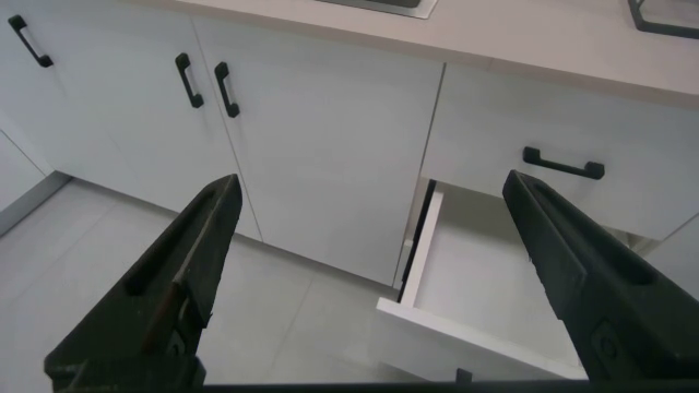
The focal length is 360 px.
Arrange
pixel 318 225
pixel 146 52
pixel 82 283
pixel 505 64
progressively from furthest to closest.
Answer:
1. pixel 82 283
2. pixel 318 225
3. pixel 146 52
4. pixel 505 64

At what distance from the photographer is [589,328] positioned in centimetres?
8.5

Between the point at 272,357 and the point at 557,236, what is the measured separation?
0.931 metres

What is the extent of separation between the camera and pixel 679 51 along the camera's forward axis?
0.426m

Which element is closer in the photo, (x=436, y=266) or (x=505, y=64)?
(x=505, y=64)

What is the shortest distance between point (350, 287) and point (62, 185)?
1059mm

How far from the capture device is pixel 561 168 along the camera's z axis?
479mm

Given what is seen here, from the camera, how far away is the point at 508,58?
410 millimetres

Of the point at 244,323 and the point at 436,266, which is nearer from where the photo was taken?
the point at 436,266

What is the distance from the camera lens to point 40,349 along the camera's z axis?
92.0cm

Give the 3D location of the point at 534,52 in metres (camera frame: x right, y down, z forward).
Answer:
(0.227, -0.176, 0.424)

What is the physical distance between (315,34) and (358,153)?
0.214 m

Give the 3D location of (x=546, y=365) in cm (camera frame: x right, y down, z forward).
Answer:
(24.3, 20.1, 42.6)

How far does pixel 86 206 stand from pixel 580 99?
138.5 centimetres

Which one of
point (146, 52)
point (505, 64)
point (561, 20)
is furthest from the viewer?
point (146, 52)

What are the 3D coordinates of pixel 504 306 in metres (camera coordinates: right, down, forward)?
(0.286, 0.193, 0.641)

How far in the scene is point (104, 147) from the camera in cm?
92.0

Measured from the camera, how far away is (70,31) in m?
0.651

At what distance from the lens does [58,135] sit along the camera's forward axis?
0.966 metres

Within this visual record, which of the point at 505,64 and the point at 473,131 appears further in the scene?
the point at 473,131

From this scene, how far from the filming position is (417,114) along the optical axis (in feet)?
1.701

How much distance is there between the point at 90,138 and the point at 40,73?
0.582 feet
